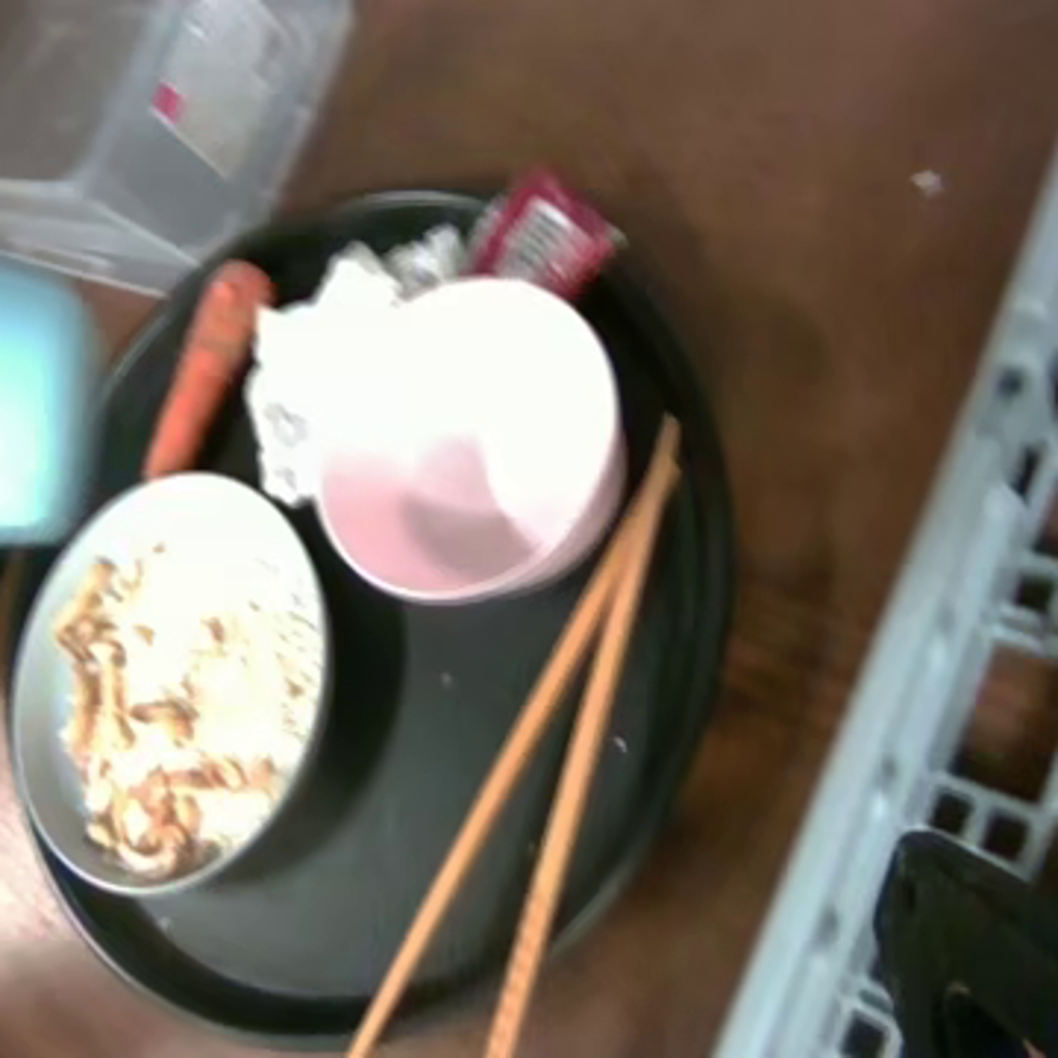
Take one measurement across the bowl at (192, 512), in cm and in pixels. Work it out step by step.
Physical size: about 18.6 cm
Edge pixels: (147, 893), (194, 473)
Size in the image = sqrt((194 - 147)^2 + (893 - 473)^2) = 423 px
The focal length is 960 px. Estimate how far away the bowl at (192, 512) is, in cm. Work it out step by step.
Depth = focal length * physical size / size in the image = 960 * 18.6 / 423 = 42.2 cm
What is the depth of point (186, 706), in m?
0.424
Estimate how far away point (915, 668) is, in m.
0.206
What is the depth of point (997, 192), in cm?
32.0
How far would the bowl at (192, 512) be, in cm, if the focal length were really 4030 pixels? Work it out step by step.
Depth = focal length * physical size / size in the image = 4030 * 18.6 / 423 = 177.2 cm
